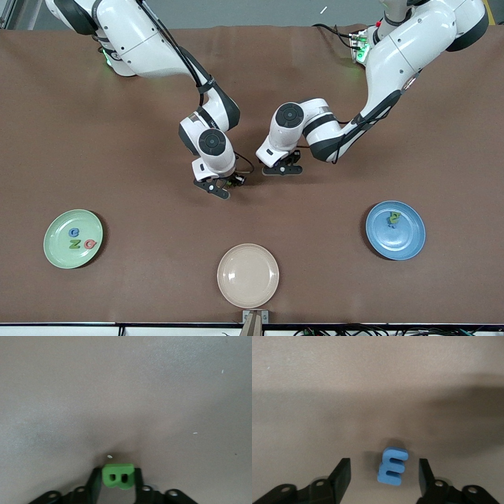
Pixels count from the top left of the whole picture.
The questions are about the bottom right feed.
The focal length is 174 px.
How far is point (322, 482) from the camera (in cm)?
11.3
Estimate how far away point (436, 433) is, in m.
0.171
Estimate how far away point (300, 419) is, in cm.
16.4
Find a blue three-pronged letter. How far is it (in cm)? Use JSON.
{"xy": [392, 466], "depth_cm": 16.6}
